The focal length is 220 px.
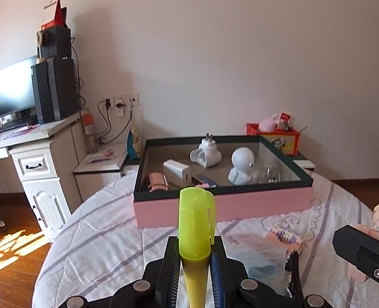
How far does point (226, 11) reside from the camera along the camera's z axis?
1238mm

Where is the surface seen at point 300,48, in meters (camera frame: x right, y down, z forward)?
(0.795, -0.809, 1.332)

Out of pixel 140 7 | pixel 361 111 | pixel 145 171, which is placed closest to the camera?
pixel 145 171

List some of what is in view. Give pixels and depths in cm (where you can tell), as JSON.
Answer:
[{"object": "bed", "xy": [98, 255], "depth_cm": 24.3}, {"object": "clear plastic container", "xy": [259, 255]}, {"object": "white round-headed figurine", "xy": [242, 166], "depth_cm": 38.3}, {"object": "white plug adapter", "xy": [206, 154], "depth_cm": 46.5}, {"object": "yellow highlighter", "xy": [196, 234], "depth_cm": 9.5}, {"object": "white charger block", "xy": [177, 173], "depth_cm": 39.0}]

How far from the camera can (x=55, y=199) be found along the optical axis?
103.8 cm

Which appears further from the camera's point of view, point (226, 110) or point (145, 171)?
point (226, 110)

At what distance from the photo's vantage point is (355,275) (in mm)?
116

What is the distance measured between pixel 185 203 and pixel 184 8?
1.503 meters

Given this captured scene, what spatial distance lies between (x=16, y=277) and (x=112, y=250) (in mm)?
1251

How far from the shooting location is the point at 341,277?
0.622 feet

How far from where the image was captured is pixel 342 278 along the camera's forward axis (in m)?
0.188

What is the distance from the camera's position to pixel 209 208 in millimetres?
101

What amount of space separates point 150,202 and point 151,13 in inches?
54.58

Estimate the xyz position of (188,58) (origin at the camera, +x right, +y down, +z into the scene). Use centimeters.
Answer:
(-1.2, -63.4, 134.4)

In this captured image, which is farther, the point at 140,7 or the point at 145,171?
the point at 140,7

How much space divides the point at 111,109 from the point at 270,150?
121.2cm

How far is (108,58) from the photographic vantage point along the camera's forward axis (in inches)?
51.24

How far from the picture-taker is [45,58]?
0.988 meters
